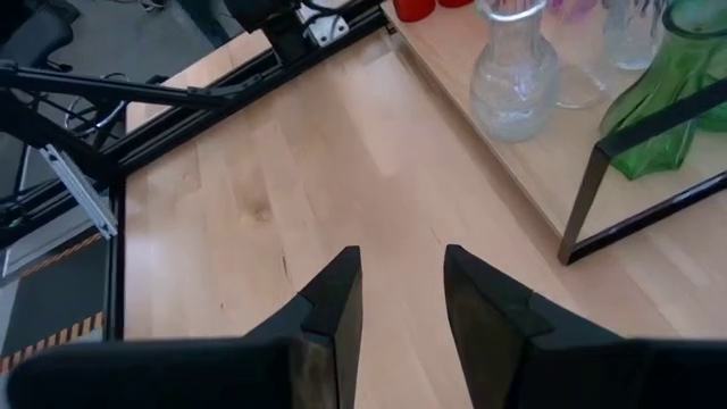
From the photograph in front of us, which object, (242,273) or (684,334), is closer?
(684,334)

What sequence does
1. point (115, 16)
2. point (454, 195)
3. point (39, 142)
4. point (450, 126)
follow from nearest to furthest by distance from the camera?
point (454, 195)
point (450, 126)
point (39, 142)
point (115, 16)

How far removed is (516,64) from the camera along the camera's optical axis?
0.922 feet

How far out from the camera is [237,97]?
56.3 cm

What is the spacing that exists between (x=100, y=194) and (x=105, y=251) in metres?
0.098

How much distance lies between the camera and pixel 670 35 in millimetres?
203

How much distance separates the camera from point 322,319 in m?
0.065

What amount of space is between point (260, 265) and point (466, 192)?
9.71 inches

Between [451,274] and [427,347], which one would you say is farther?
[427,347]

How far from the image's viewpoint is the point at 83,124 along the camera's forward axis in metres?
2.256

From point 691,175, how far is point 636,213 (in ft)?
0.164

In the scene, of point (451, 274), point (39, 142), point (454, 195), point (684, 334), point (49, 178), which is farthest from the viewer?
point (49, 178)

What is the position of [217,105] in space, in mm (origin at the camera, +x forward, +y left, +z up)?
(558, 218, 150)

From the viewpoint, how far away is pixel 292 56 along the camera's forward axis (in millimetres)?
548

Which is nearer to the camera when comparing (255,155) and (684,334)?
(684,334)

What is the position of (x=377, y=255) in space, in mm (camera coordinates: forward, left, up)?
(387, -17, -54)

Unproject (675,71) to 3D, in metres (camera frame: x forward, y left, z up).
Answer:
(0.218, -0.188, 0.079)

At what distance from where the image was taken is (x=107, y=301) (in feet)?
1.578

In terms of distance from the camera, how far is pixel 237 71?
23.48 inches

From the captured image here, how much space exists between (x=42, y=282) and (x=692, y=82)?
2346 millimetres

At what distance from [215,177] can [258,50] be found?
0.251 metres

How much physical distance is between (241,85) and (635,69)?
49.8 centimetres

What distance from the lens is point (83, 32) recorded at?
302.6cm
